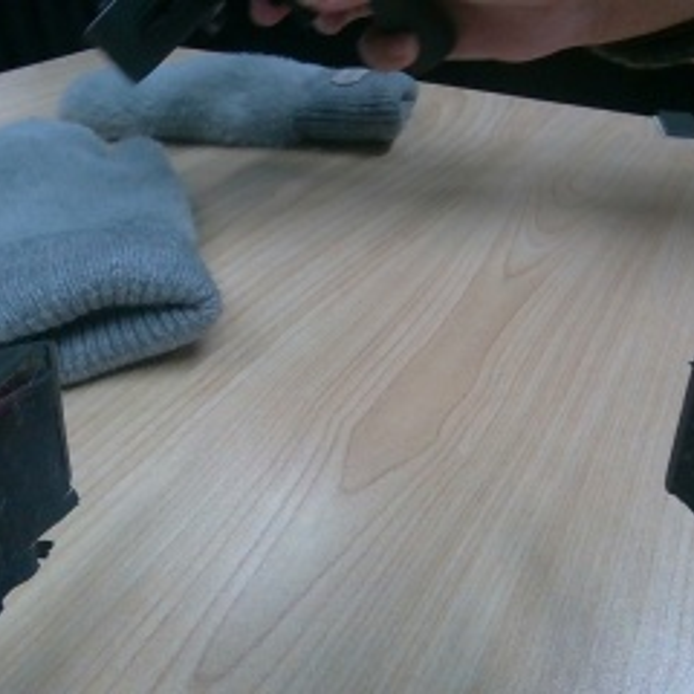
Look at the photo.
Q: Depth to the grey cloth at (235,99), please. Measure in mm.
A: Roughly 368 mm.
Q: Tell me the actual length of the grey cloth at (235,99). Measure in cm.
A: close to 21.5 cm
